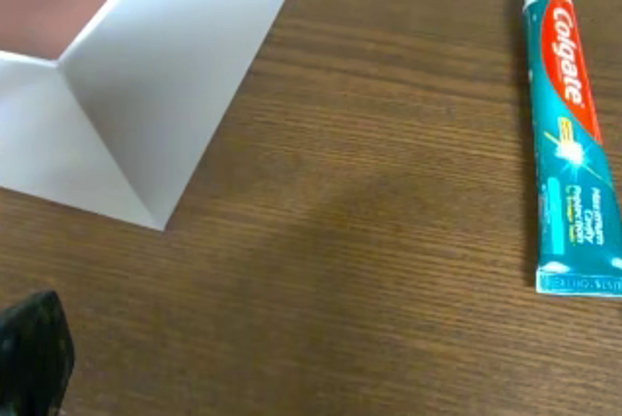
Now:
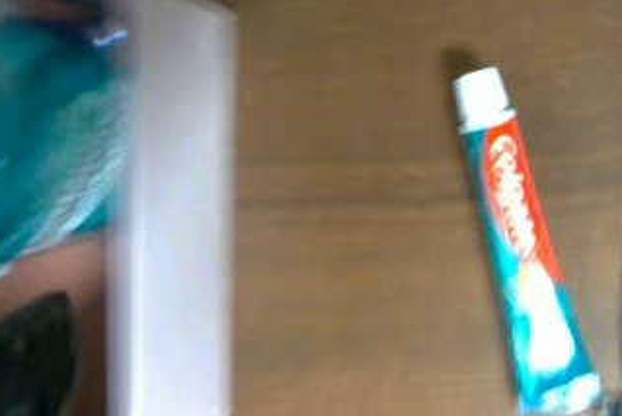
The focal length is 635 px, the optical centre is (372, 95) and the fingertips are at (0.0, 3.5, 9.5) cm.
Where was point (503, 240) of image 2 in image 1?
[549, 85]
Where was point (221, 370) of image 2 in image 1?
[198, 159]
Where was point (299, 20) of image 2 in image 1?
out of view
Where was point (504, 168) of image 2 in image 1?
[558, 32]
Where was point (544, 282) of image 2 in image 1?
[588, 139]
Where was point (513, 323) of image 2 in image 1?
[547, 176]
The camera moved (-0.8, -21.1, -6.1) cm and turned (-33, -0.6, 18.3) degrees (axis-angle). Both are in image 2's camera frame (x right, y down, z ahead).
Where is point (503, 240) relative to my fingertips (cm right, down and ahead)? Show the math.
Match in image 1: (549, 85)
Lens distortion: small
With the camera's turn undone = (549, 85) rotated by (33, 0.6, -18.3) degrees = (515, -403)
Parallax in y = -403 - 240 = -643 px
Pixels from centre = -403 - 95 = -498 px
Depth = (focal length * move down - pixels from centre * move ahead) / parallax = (635 * (-21.1) - (-498) * (-6.1)) / (-643) = (-13398.5 - 3037.8) / (-643) = -16436.3 / (-643) = 25.6 cm
Right of the camera = (x - centre x) * depth / focal length = (503 - 372) * 25.6 / 635 = 5.3 cm
Down from the camera = (y - centre y) * depth / focal length = (240 - 95) * 25.6 / 635 = 5.8 cm
Offset = (right, down, depth) - fingertips = (5.3, 5.8, 25.6) - (0.0, 3.5, 9.5) = (5.3, 2.3, 16.1) cm
Between the fingers? no
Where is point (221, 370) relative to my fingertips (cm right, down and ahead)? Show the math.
Match in image 1: (198, 159)
Lens distortion: small
With the camera's turn undone = (198, 159) rotated by (33, 0.6, -18.3) degrees = (159, -165)
Parallax in y = -165 - 370 = -535 px
Pixels from centre = -165 - 95 = -260 px
Depth = (focal length * move down - pixels from centre * move ahead) / parallax = (635 * (-21.1) - (-260) * (-6.1)) / (-535) = (-13398.5 - 1586) / (-535) = -14984.5 / (-535) = 28.0 cm
Right of the camera = (x - centre x) * depth / focal length = (221 - 372) * 28.0 / 635 = -6.7 cm
Down from the camera = (y - centre y) * depth / focal length = (370 - 95) * 28.0 / 635 = 12.1 cm
Offset = (right, down, depth) - fingertips = (-6.7, 12.1, 28.0) - (0.0, 3.5, 9.5) = (-6.7, 8.6, 18.5) cm
Between the fingers? no
